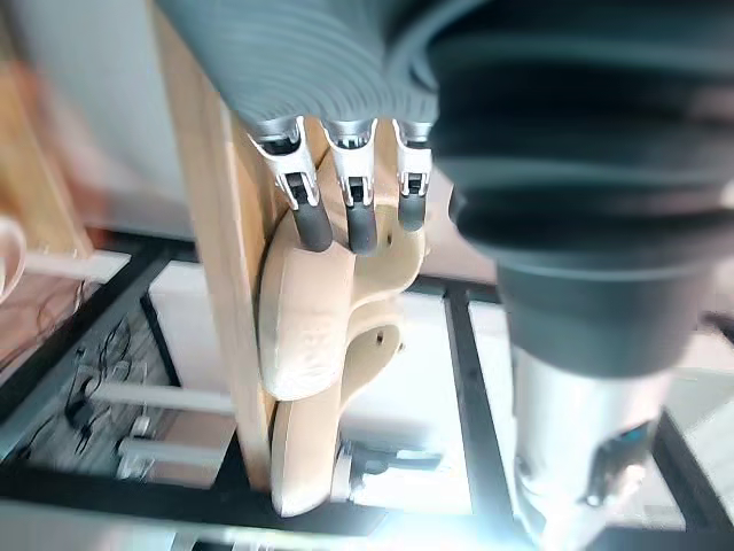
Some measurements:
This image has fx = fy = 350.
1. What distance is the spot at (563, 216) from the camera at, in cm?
Looks like 4.7 cm.
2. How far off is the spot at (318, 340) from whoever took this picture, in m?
The camera is 0.140 m from the spot at (318, 340).
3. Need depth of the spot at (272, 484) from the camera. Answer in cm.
17.4 cm from the camera.
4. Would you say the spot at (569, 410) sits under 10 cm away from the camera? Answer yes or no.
Yes.
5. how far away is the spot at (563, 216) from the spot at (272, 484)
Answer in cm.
Around 18.5 cm.
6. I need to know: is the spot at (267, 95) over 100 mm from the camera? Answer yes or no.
No.
